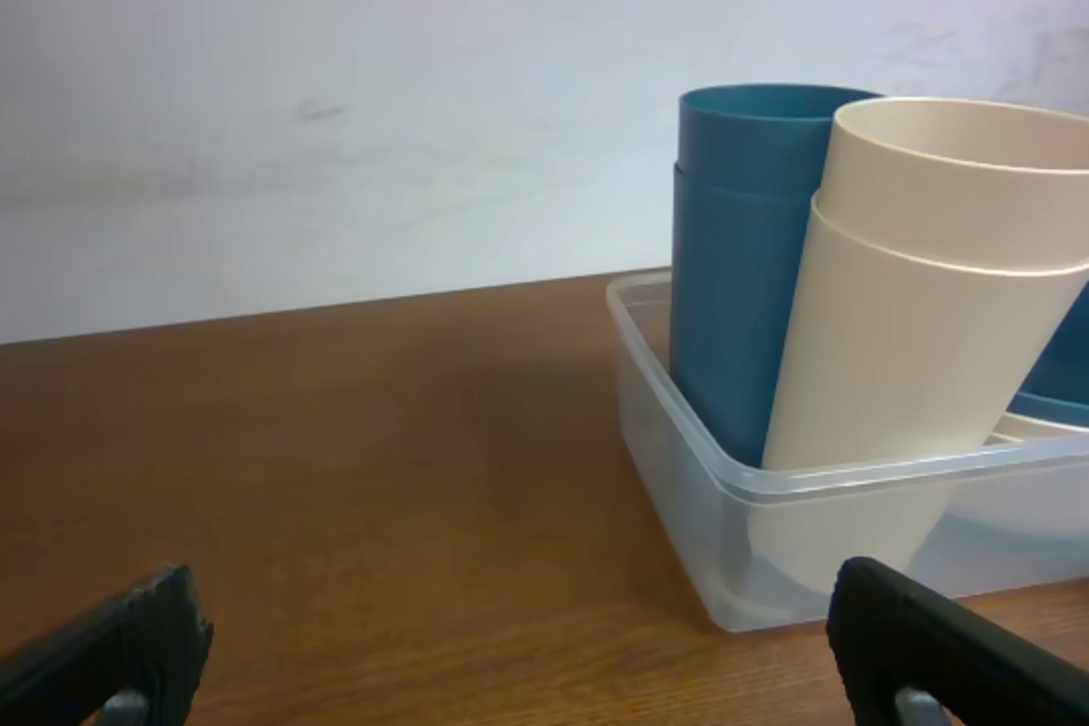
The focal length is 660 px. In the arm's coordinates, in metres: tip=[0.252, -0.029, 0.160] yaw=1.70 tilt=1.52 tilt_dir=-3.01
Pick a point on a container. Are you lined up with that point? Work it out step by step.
Container: at (1003, 553)
Spot straight below the gripper: below the image
Error right in the image ≈ 0.200 m
Error up in the image ≈ 0.136 m
Image right, in the arm's axes = (cos(yaw), sin(yaw)) = (cos(1.70), sin(1.70)) = (-0.129, 0.992)
Image up, in the arm's axes = (-sin(yaw), cos(yaw)) = (-0.992, -0.129)
Move = error right · image right + error up · image up = 0.200 · (-0.129, 0.992) + 0.136 · (-0.992, -0.129) = (-0.161, 0.181) m
Goal = tip + move = (0.252, -0.029) + (-0.161, 0.181) = (0.091, 0.152) m
Distance to move = √((-0.161)² + 0.181²) = 0.242 m
Lined up (within 0.02 m)? 0.242 ≥ 0.02, so no
